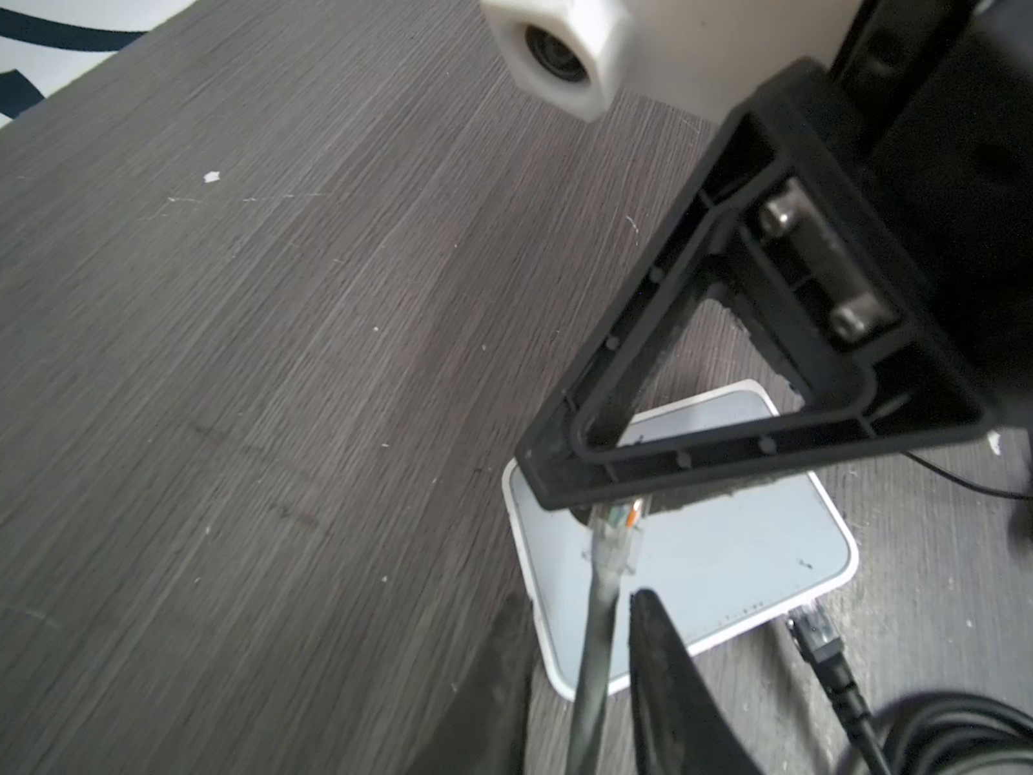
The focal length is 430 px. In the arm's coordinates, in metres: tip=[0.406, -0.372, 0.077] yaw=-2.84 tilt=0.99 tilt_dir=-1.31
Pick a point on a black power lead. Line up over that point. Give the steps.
Black power lead: at (961, 733)
Where the gripper would land: (567, 624)
Error right in the picture ≈ 0.129 m
Error up in the picture ≈ -0.030 m
Picture right, in the arm's axes = (cos(yaw), sin(yaw)) = (cos(-2.84), sin(-2.84)) = (-0.955, -0.297)
Picture up, in the arm's axes = (-sin(yaw), cos(yaw)) = (0.297, -0.955)
Move = error right × picture right + error up × picture up = 0.129 × (-0.955, -0.297) + (-0.030) × (0.297, -0.955) = (-0.132, -0.010) m
New position = tip + move = (0.406, -0.372) + (-0.132, -0.010) = (0.274, -0.382) m
Length of the move = √((-0.132)² + (-0.010)²) = 0.132 m
Lined up to begin with (within 0.02 m)? 0.132 ≥ 0.02, so no
